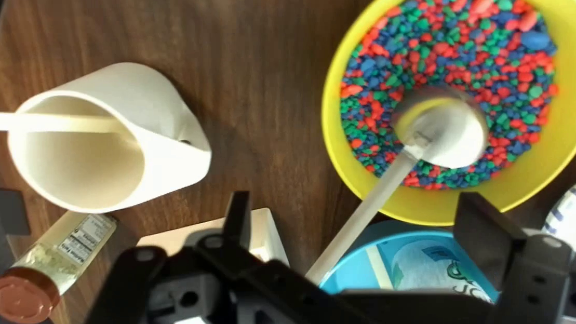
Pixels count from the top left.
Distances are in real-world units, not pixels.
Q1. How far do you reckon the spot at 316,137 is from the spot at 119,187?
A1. ~16.1 centimetres

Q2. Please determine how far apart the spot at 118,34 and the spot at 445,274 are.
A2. ~32.1 centimetres

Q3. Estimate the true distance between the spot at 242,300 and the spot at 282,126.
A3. ~23.9 centimetres

